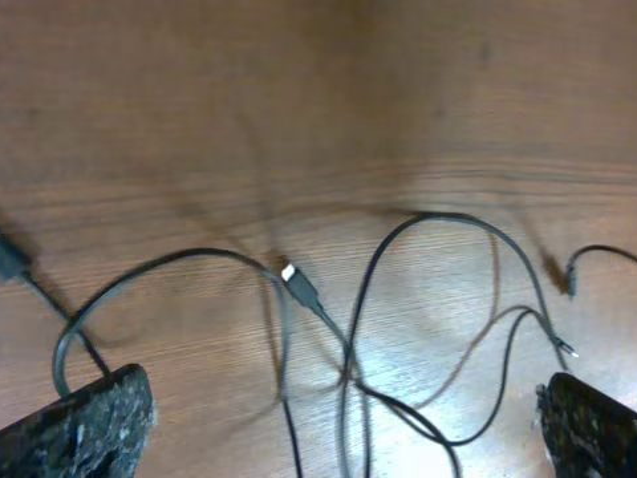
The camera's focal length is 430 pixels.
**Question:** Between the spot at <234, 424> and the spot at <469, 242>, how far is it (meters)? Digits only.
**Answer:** 0.186

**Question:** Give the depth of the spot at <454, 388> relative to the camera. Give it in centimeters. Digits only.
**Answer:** 32.1

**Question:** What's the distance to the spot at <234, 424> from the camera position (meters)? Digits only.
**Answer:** 0.250

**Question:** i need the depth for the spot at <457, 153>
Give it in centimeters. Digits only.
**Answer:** 26.2

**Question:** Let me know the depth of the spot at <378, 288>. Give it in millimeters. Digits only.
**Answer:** 266

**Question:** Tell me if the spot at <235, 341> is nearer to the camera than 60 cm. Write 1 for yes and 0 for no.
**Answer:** 1

